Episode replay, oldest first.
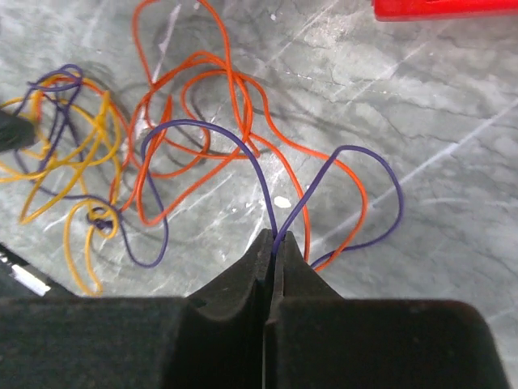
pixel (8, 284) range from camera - 26 centimeters.
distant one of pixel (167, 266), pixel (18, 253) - Pixel (18, 253).
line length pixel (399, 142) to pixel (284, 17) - 7 centimeters.
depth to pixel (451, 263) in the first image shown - 15 centimeters.
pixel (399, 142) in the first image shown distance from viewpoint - 14 centimeters.
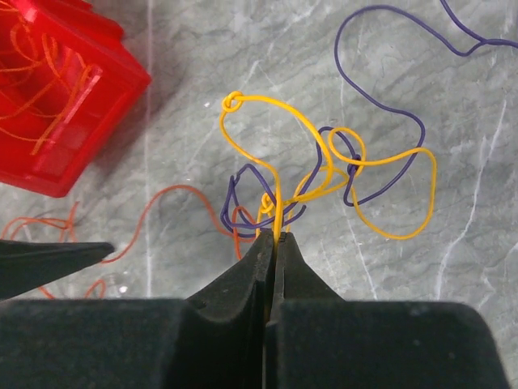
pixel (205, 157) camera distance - 26 centimeters.
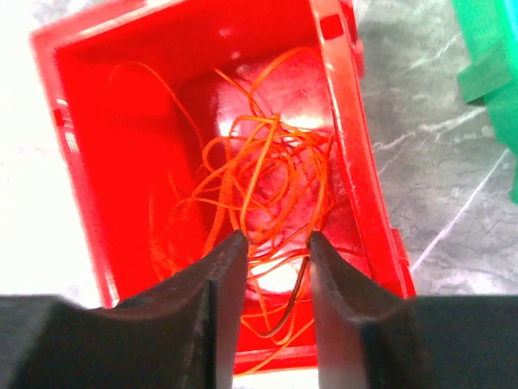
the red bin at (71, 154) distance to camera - 15 centimeters.
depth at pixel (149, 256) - 17 centimeters.
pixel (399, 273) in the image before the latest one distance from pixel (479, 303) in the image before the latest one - 5 centimeters.
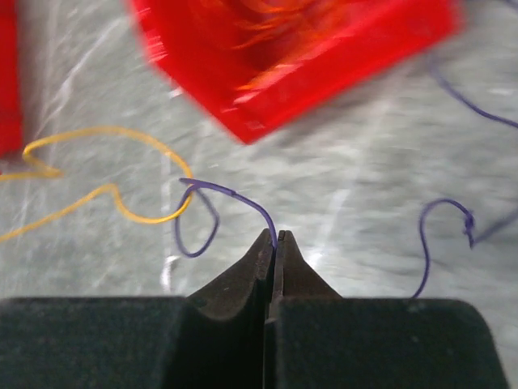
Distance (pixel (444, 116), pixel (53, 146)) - 32 centimeters.
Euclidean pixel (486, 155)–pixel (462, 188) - 2 centimeters.
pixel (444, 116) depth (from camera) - 17 centimeters.
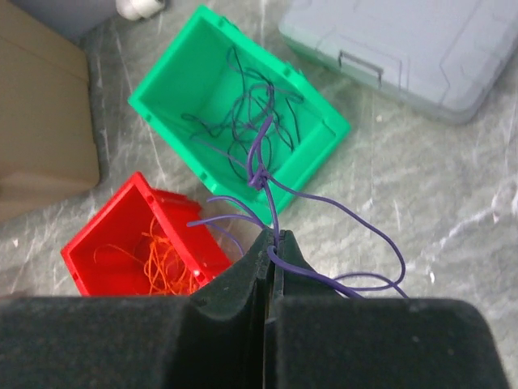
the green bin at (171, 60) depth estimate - 35 centimeters.
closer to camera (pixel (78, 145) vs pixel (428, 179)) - Pixel (428, 179).
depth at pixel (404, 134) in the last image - 32 centimeters.
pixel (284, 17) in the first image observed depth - 15 centimeters.
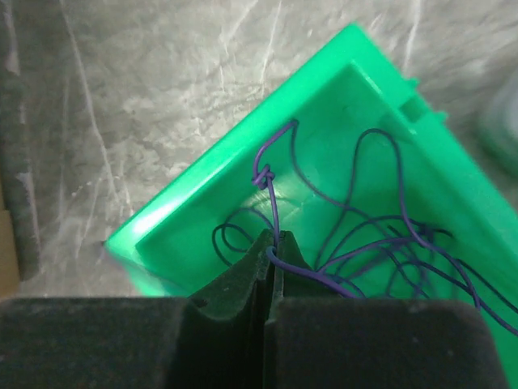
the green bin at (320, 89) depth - 12 centimeters.
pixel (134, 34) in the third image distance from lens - 14 centimeters.
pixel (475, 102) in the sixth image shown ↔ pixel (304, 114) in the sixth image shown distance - 11 centimeters.
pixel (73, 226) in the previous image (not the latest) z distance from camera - 48 centimeters.
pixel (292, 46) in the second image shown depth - 22 centimeters.
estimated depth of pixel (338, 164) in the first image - 16 centimeters.
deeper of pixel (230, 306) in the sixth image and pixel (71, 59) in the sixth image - Pixel (71, 59) in the sixth image.
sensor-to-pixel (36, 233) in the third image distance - 26 centimeters.
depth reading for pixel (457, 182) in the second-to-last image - 29 centimeters.
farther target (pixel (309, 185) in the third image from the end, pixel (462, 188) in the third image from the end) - Pixel (309, 185) in the third image from the end.
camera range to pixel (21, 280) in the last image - 25 centimeters.
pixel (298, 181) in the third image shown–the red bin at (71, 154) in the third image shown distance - 11 centimeters.
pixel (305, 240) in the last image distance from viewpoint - 19 centimeters.
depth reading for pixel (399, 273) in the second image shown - 22 centimeters.
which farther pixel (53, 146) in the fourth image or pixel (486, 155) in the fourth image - Pixel (53, 146) in the fourth image.
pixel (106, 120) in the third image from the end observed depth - 29 centimeters.
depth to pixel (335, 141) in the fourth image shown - 20 centimeters.
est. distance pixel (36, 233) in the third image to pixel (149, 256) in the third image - 15 centimeters.
